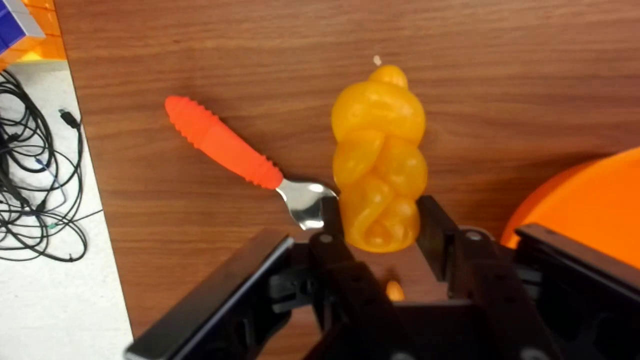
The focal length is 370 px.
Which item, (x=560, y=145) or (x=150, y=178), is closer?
(x=560, y=145)

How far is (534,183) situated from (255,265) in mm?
191

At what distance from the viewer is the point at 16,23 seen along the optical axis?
0.81 metres

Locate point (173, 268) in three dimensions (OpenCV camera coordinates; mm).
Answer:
(-104, 63, 262)

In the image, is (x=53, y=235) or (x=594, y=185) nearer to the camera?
(x=594, y=185)

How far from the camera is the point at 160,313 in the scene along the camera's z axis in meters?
0.27

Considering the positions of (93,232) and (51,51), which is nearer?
(51,51)

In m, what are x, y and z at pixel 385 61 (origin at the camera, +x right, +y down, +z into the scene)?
(0.038, -0.068, 0.211)

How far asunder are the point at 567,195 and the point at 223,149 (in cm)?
21.0

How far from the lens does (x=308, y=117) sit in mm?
224

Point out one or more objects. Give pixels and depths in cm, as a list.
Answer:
- plastic bread (378, 145): 14.5 cm
- tabletop (500, 74): 20.8 cm
- spoon (225, 142): 21.6 cm
- bowl (595, 210): 22.5 cm

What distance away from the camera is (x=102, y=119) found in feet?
0.77

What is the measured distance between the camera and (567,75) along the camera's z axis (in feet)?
0.67

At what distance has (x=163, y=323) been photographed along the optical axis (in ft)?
0.28

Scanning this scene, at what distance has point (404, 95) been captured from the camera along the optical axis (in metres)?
0.14

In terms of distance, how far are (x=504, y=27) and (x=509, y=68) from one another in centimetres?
2.2

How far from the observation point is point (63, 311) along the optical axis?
1.25m

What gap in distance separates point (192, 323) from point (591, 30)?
239 mm
